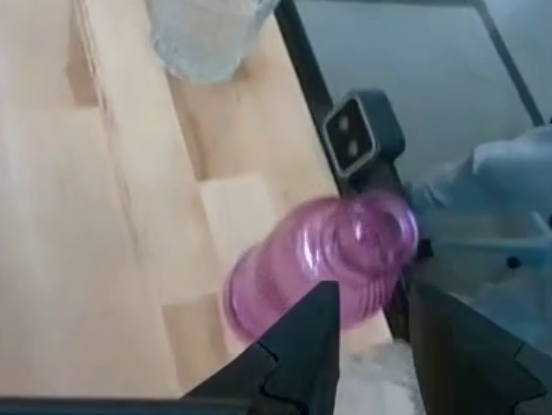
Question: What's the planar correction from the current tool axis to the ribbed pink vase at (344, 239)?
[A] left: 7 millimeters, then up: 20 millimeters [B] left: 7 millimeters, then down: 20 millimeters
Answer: B

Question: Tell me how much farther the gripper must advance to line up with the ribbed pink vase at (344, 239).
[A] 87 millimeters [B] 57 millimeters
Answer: A

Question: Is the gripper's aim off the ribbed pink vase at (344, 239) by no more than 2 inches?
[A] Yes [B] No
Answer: A

